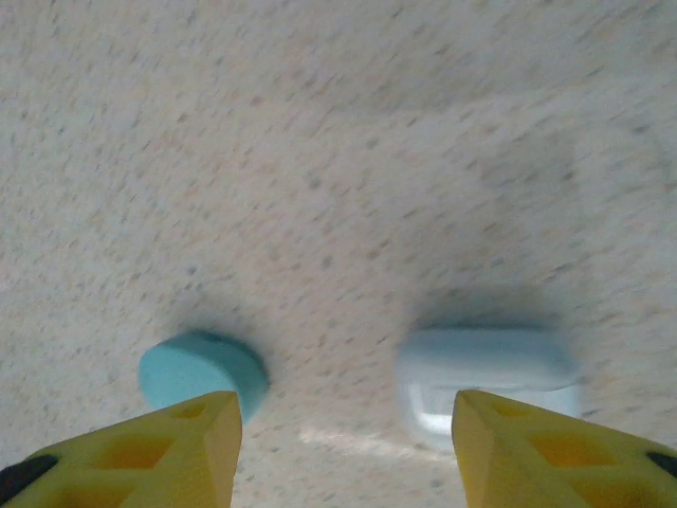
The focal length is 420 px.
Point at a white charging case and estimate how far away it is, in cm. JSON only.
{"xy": [525, 365], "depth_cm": 12.8}
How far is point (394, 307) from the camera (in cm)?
16.2
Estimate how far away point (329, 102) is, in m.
0.156
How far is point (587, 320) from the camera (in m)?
0.136
